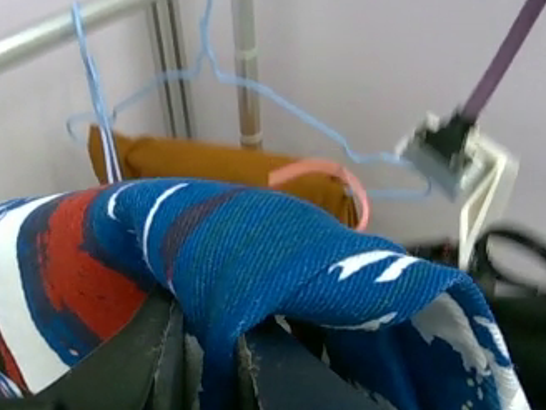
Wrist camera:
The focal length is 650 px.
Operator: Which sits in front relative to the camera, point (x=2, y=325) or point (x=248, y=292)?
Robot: point (x=248, y=292)
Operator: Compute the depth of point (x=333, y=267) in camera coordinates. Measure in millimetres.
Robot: 108
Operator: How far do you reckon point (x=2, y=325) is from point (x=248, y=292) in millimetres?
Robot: 75
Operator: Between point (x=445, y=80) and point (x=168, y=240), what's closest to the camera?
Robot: point (x=168, y=240)
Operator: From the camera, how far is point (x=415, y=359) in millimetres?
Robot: 127
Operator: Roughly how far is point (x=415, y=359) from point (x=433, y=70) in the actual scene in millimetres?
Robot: 575
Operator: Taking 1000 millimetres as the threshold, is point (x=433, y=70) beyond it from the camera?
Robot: no
